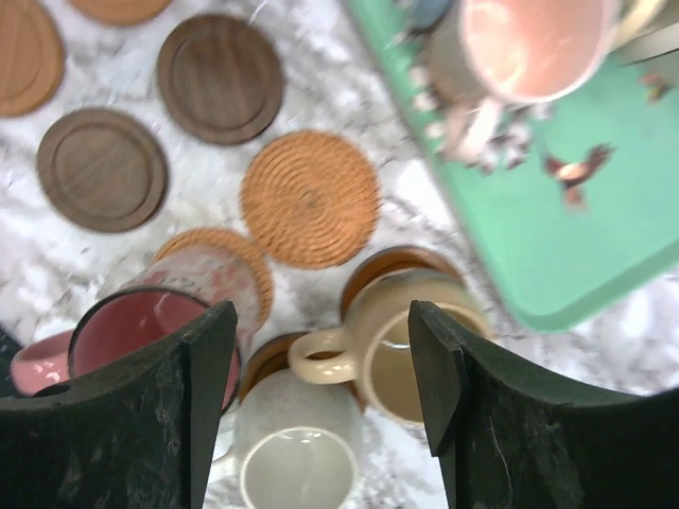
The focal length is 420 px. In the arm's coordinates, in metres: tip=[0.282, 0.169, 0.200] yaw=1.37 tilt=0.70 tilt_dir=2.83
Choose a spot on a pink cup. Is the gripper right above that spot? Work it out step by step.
Pink cup: pixel (38, 366)
Spot straight below the gripper: (306, 237)
Offset right in the image ≈ -0.147 m
Offset up in the image ≈ -0.053 m
Image right, in the arm's axes = (cos(yaw), sin(yaw)) = (cos(1.37), sin(1.37)) = (0.199, 0.980)
Image up, in the arm's axes = (-sin(yaw), cos(yaw)) = (-0.980, 0.199)
Move = offset right · image right + offset up · image up = -0.147 · (0.199, 0.980) + (-0.053) · (-0.980, 0.199) = (0.023, -0.155) m
New position = tip + move = (0.282, 0.169) + (0.023, -0.155) = (0.305, 0.014) m
Distance to move = √(0.023² + (-0.155)²) = 0.157 m
Lined up (within 0.02 m)? 0.157 ≥ 0.02, so no
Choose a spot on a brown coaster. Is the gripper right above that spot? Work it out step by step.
Brown coaster: pixel (220, 74)
Spot straight below the gripper: (306, 237)
Offset right in the image ≈ -0.061 m
Offset up in the image ≈ 0.118 m
Image right, in the arm's axes = (cos(yaw), sin(yaw)) = (cos(1.37), sin(1.37)) = (0.199, 0.980)
Image up, in the arm's axes = (-sin(yaw), cos(yaw)) = (-0.980, 0.199)
Move = offset right · image right + offset up · image up = -0.061 · (0.199, 0.980) + 0.118 · (-0.980, 0.199) = (-0.128, -0.036) m
New position = tip + move = (0.282, 0.169) + (-0.128, -0.036) = (0.154, 0.133) m
Distance to move = √((-0.128)² + (-0.036)²) = 0.133 m
Lined up (within 0.02 m)? 0.133 ≥ 0.02, so no
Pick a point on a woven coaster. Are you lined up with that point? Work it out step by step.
Woven coaster: pixel (225, 239)
Spot straight below the gripper: (306, 237)
Offset right in the image ≈ -0.063 m
Offset up in the image ≈ -0.002 m
Image right, in the arm's axes = (cos(yaw), sin(yaw)) = (cos(1.37), sin(1.37)) = (0.199, 0.980)
Image up, in the arm's axes = (-sin(yaw), cos(yaw)) = (-0.980, 0.199)
Move = offset right · image right + offset up · image up = -0.063 · (0.199, 0.980) + (-0.002) · (-0.980, 0.199) = (-0.011, -0.062) m
New position = tip + move = (0.282, 0.169) + (-0.011, -0.062) = (0.271, 0.107) m
Distance to move = √((-0.011)² + (-0.062)²) = 0.063 m
Lined up (within 0.02 m)? 0.063 ≥ 0.02, so no
